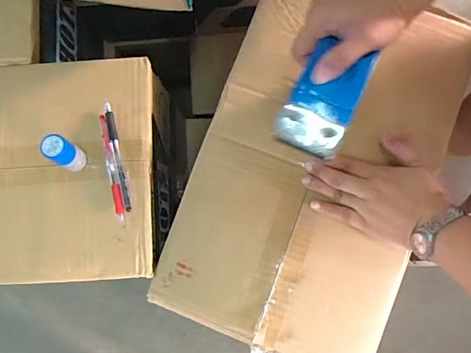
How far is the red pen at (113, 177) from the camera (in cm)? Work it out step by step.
Edge pixels: (101, 114), (123, 226)
Actual size across the view: about 13.4 cm
Size in the image = sqrt((123 - 101)^2 + (226 - 114)^2) = 114 px
Focal length: about 440 px
Depth = focal length * actual size / size in the image = 440 * 13.4 / 114 = 51.7 cm
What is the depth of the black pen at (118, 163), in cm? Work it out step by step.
Edge pixels: (105, 102), (129, 211)
Actual size across the view: about 13.1 cm
Size in the image = sqrt((129 - 105)^2 + (211 - 102)^2) = 112 px
Depth = focal length * actual size / size in the image = 440 * 13.1 / 112 = 51.5 cm
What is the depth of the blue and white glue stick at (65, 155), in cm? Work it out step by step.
Edge pixels: (41, 139), (85, 165)
Actual size across the view: about 5.7 cm
Size in the image = sqrt((85 - 41)^2 + (165 - 139)^2) = 51 px
Depth = focal length * actual size / size in the image = 440 * 5.7 / 51 = 49.2 cm
